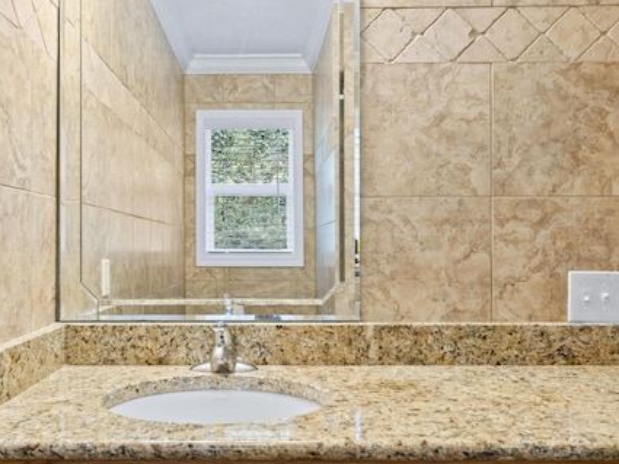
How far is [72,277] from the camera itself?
4.49 ft

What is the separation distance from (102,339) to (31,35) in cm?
71

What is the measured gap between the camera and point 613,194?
149cm

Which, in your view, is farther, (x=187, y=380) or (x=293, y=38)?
(x=293, y=38)

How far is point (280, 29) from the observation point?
1465mm

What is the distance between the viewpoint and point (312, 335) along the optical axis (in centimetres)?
139

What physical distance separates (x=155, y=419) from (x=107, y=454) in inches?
14.4

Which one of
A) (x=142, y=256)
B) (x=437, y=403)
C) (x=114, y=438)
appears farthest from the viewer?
(x=142, y=256)

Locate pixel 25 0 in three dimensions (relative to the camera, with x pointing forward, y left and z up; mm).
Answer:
(1181, 603, 492)

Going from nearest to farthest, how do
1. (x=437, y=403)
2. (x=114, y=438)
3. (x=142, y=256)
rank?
1. (x=114, y=438)
2. (x=437, y=403)
3. (x=142, y=256)

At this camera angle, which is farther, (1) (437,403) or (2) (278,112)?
(2) (278,112)

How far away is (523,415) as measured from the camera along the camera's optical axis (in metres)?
1.00

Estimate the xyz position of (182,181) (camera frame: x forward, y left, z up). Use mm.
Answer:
(1456, 328, 131)

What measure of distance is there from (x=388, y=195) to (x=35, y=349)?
89 cm

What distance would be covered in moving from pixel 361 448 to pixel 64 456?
44 cm

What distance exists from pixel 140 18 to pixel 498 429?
1244mm

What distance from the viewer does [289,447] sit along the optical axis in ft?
2.73

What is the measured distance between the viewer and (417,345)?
4.61ft

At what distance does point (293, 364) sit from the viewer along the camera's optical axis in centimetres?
138

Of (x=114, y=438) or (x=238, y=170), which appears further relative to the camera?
(x=238, y=170)

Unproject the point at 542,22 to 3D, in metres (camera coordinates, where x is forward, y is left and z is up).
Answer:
(1.49, -0.57, 0.51)

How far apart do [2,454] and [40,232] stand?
57 centimetres

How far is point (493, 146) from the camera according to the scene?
1.47m
